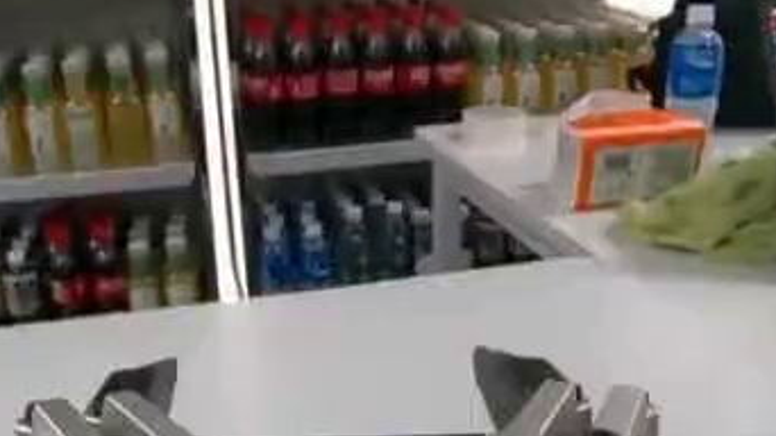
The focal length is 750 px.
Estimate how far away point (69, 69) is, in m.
1.31
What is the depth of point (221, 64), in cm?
122.5
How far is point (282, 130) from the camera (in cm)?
141.8
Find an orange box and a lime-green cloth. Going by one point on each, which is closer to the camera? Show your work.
Orange box: at (629, 148), depth ≈ 83.2 cm
Lime-green cloth: at (724, 216), depth ≈ 70.7 cm
Compare the depths: 70.7 < 83.2
Answer: lime-green cloth
